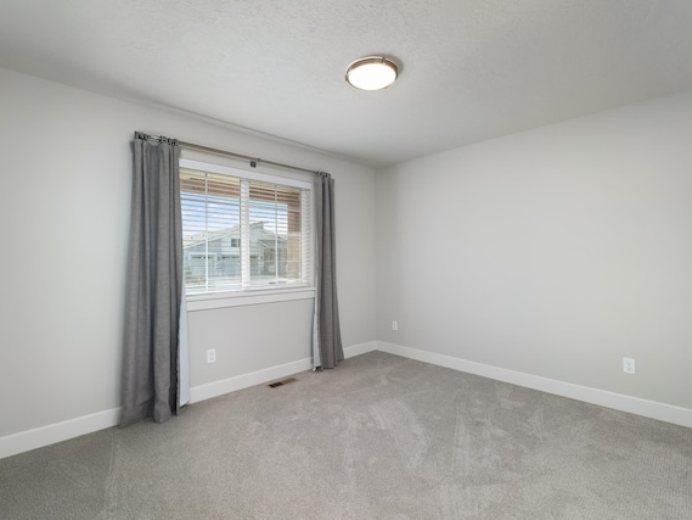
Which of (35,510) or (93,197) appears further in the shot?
(93,197)

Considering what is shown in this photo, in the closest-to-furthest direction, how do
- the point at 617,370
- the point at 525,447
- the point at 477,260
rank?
the point at 525,447 < the point at 617,370 < the point at 477,260

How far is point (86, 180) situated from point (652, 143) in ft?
13.9

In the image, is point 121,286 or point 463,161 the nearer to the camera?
point 121,286

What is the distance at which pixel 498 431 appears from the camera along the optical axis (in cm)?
251

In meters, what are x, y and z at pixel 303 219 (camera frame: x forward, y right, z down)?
(4.00, -0.48, -0.45)

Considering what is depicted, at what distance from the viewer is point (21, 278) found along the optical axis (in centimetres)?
230

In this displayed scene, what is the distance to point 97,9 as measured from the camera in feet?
5.70

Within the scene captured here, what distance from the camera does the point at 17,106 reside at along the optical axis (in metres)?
2.30

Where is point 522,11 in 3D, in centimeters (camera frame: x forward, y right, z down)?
(176, 87, -123)

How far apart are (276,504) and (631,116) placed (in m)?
3.67

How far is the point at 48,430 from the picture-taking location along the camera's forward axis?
2.37 metres

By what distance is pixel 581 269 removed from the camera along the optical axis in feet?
10.1

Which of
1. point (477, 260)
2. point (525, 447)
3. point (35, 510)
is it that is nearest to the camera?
point (35, 510)

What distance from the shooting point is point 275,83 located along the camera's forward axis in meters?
2.46

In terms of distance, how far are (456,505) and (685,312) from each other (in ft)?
7.43

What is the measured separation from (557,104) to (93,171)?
11.7 feet

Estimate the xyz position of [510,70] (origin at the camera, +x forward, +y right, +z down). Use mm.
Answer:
(2299, 1066, -1233)

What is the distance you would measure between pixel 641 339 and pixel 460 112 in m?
2.31

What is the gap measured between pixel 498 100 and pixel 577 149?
37.0 inches

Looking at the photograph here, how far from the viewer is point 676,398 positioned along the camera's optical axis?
2616 mm

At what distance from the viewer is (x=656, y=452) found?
87.6 inches
